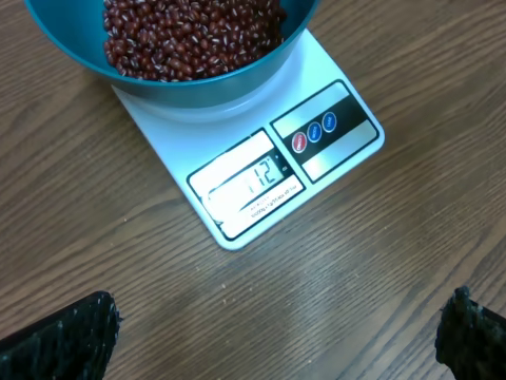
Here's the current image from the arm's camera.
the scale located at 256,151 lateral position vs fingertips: Left: 2 cm
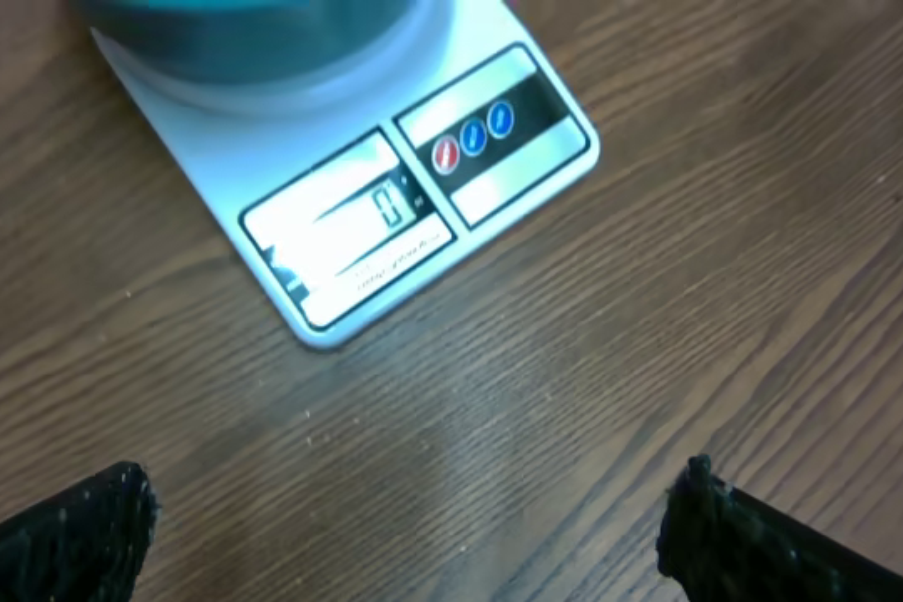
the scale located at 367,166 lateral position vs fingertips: Left: 2 cm
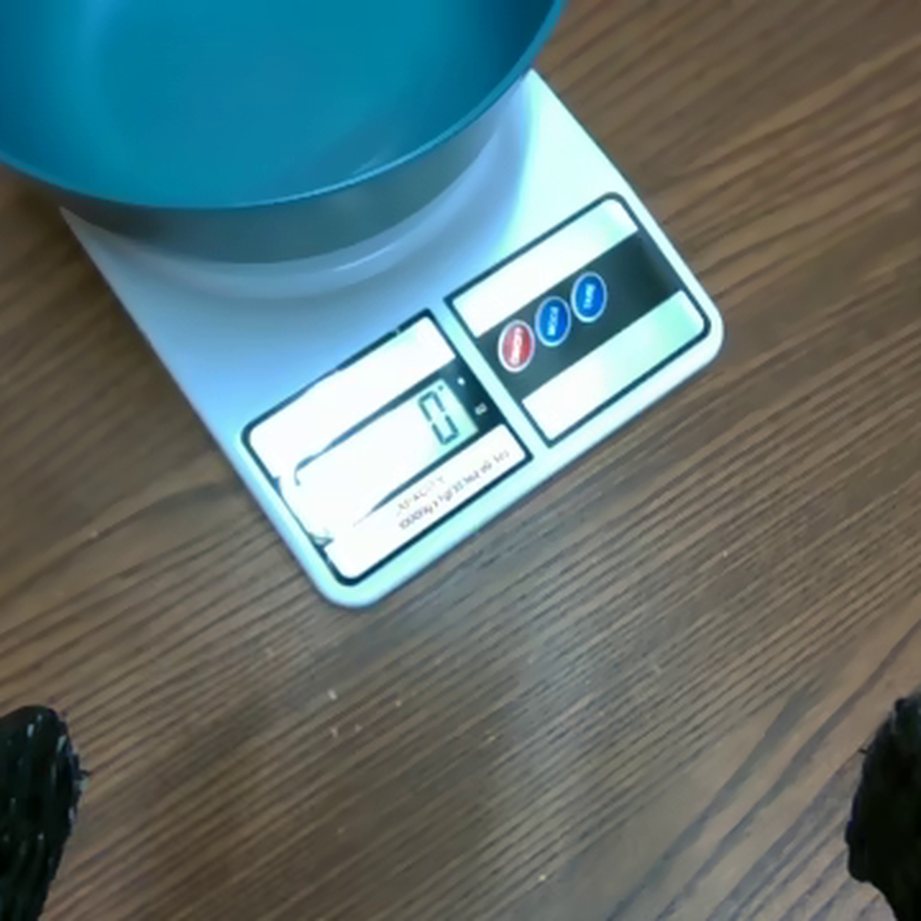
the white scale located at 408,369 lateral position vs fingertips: Left: 2 cm
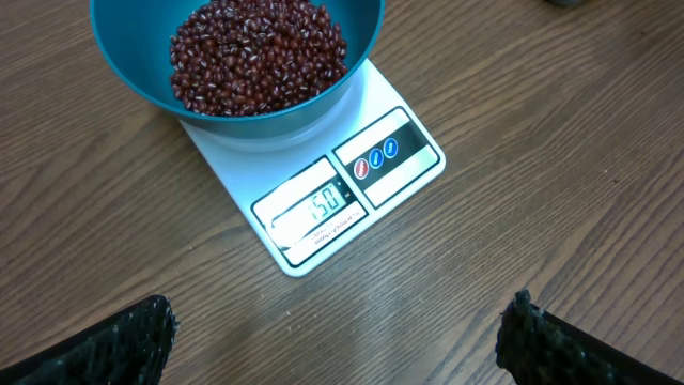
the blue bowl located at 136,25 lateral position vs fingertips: Left: 13 cm
